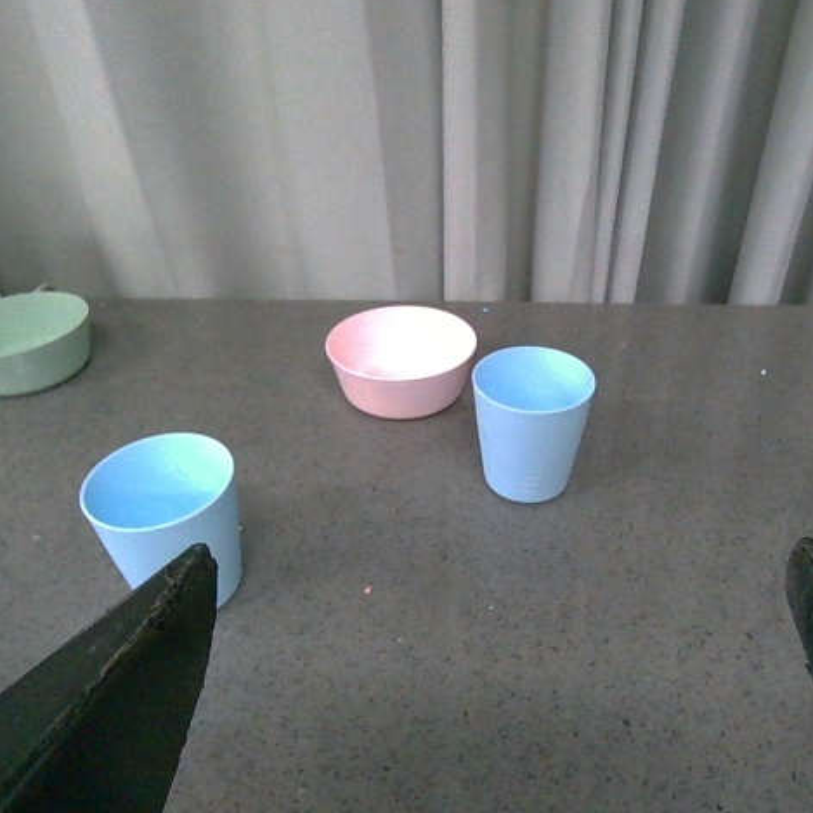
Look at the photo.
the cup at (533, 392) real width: 66 mm
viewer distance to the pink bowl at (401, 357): 605 mm
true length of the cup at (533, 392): 103 mm
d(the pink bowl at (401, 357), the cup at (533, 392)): 166 mm
